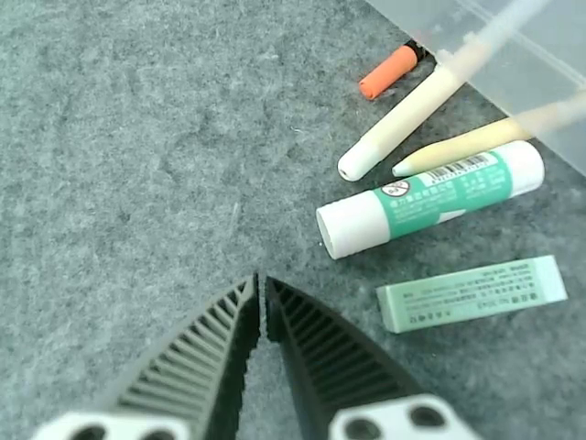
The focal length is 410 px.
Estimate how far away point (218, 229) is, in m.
0.161
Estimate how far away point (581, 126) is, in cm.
16.8
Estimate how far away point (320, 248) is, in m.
0.158
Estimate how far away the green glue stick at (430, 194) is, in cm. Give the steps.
True size ≈ 1.8 cm
Endpoints: (423, 174), (440, 222)
Size in pixels = √((440 - 423)² + (222 - 174)²) = 51 px
Distance from the camera = focal length × true size / size in pixels = 410 × 1.8 / 51 = 14.5 cm
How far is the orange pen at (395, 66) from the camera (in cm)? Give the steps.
True size ≈ 3.2 cm
Endpoints: (364, 94), (420, 45)
Size in pixels = √((420 - 364)² + (94 - 45)²) = 74 px
Distance from the camera = focal length × true size / size in pixels = 410 × 3.2 / 74 = 17.7 cm
